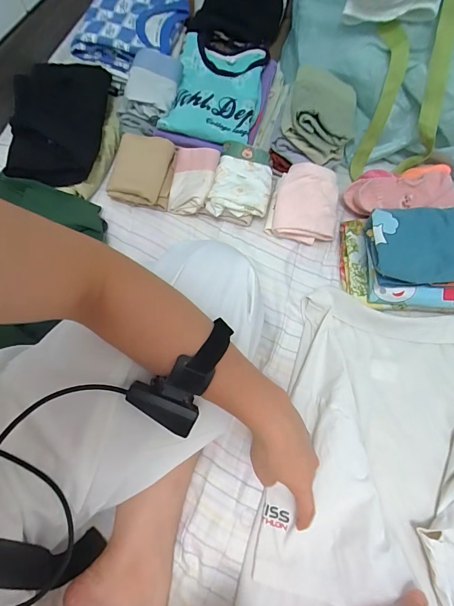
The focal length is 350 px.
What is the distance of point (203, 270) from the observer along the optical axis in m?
0.388

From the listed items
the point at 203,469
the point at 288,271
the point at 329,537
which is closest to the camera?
the point at 329,537

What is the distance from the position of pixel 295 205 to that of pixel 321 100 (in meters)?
0.163

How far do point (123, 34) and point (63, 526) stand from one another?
0.743m

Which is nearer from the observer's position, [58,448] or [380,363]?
[58,448]

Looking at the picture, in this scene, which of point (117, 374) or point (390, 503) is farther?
point (390, 503)

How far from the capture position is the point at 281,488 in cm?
41.6

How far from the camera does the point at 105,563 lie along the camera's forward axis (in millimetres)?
379

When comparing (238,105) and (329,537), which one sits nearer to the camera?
(329,537)

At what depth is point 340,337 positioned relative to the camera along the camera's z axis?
0.482m

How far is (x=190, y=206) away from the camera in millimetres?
529

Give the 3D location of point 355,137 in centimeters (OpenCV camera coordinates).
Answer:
(20.1, -25.8, 55.0)

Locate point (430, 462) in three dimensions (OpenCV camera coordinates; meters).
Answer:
(0.246, 0.193, 0.425)

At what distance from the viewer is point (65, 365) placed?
14.31 inches

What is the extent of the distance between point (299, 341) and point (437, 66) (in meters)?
0.415

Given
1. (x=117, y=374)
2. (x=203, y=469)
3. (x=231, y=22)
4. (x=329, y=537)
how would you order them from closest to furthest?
1. (x=117, y=374)
2. (x=329, y=537)
3. (x=203, y=469)
4. (x=231, y=22)

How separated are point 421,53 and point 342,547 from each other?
63.0cm

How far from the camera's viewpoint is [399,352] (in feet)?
1.500

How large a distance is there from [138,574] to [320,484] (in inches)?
8.72

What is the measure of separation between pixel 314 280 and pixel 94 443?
1.157 ft

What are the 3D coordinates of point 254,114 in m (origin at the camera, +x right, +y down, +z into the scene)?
(0.045, -0.309, 0.575)

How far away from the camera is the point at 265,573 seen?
390mm

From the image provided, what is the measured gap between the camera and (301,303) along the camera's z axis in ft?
1.645
